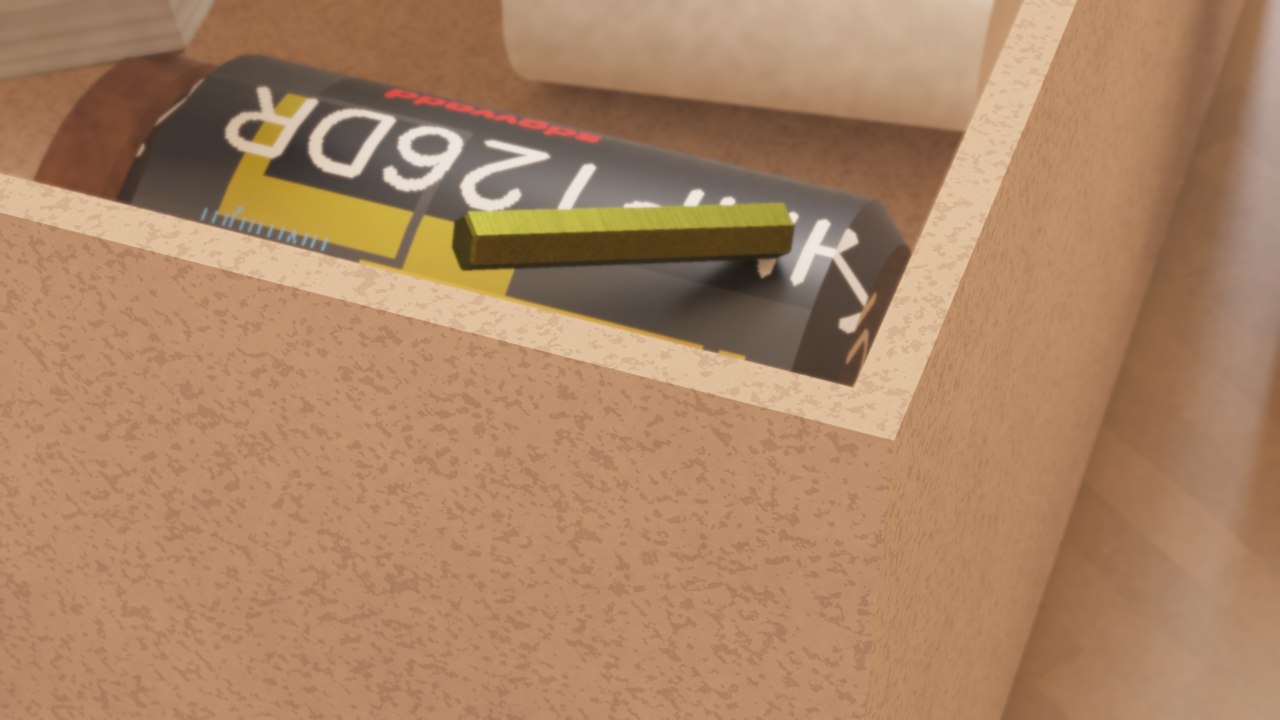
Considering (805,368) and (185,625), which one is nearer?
(185,625)

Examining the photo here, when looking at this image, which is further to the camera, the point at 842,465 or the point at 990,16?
the point at 990,16

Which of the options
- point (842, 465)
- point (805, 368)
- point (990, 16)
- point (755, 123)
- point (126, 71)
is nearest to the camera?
point (842, 465)

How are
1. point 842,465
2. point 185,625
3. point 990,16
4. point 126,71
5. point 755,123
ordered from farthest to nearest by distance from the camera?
1. point 755,123
2. point 990,16
3. point 126,71
4. point 185,625
5. point 842,465

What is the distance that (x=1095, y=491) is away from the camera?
1.680 ft

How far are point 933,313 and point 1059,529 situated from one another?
0.687 feet

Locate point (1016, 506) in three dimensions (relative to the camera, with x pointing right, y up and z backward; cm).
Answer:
(5.5, -2.1, -40.8)

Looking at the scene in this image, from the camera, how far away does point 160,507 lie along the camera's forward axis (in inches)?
12.70

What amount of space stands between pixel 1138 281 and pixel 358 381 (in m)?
0.261

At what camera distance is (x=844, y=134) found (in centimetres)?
58.0

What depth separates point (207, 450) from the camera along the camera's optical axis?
31.3 cm

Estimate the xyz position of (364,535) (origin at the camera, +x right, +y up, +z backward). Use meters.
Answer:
(-0.031, -0.020, -0.313)

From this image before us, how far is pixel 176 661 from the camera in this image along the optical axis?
13.43 inches

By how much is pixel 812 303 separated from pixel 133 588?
0.419 feet

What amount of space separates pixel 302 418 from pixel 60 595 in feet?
0.179

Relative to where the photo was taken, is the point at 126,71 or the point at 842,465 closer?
the point at 842,465

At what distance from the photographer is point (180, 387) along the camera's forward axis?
30.7 cm

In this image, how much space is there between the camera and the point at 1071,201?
0.379 m

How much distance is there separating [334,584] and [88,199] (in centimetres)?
5.3

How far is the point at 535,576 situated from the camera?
308 mm

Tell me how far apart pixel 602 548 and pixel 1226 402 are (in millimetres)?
257

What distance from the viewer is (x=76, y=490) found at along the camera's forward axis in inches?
12.83

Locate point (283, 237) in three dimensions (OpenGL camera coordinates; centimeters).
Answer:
(-5.5, 1.9, -43.7)
